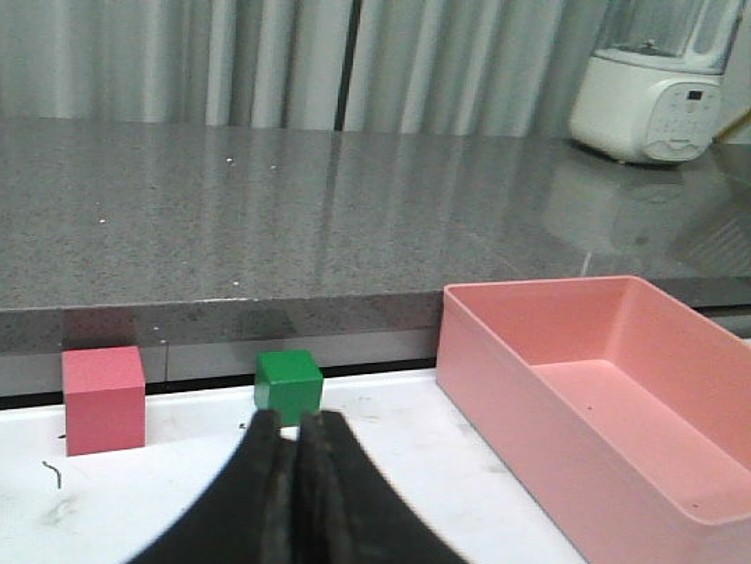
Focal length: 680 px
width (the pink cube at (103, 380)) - 0.057 meters.
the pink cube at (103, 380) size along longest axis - 0.081 meters.
